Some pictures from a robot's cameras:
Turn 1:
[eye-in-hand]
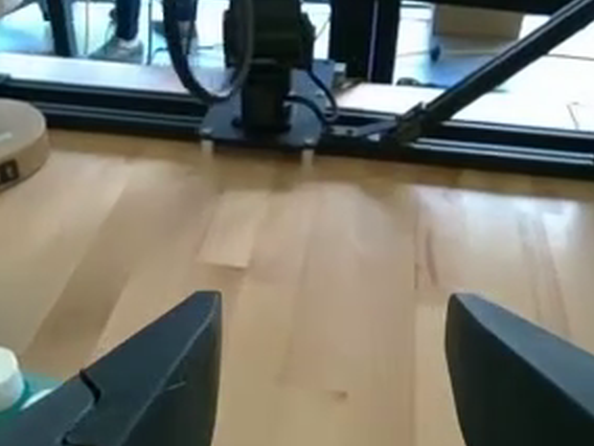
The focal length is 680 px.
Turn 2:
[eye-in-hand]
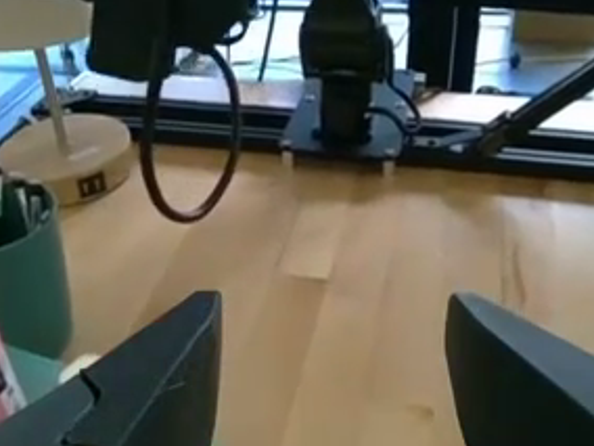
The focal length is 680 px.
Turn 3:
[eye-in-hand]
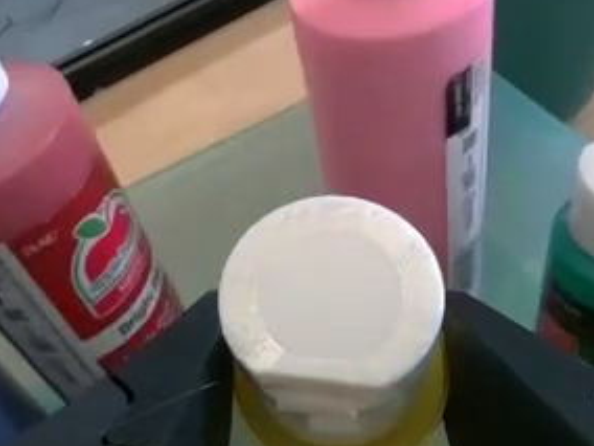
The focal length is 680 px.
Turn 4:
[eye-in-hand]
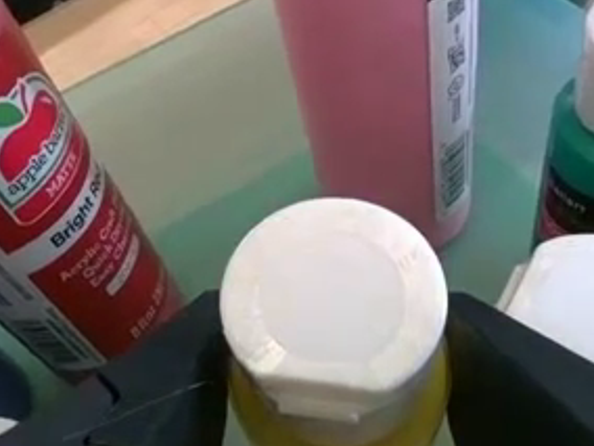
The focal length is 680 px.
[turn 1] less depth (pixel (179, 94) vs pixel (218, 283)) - pixel (218, 283)
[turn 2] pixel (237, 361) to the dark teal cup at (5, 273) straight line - 17.7 centimetres
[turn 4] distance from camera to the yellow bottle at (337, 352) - 7.8 centimetres
